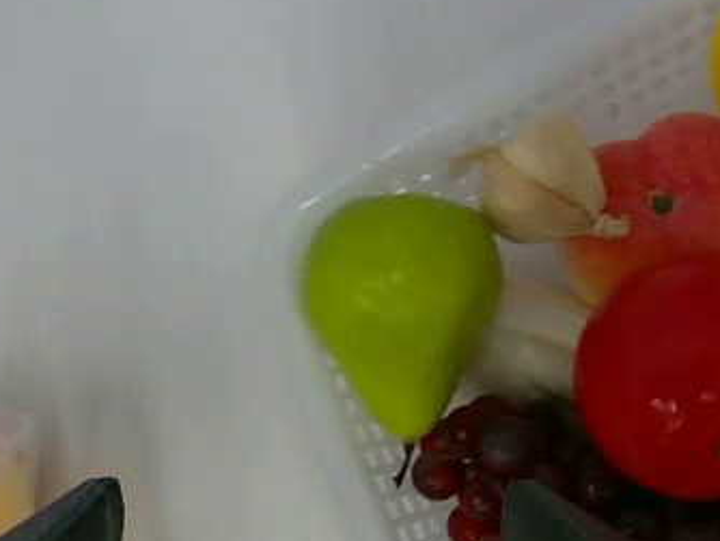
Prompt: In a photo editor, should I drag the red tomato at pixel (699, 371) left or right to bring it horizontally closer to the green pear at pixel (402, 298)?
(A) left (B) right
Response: A

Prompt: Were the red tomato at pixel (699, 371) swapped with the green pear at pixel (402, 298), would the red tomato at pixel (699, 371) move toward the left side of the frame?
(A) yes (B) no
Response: A

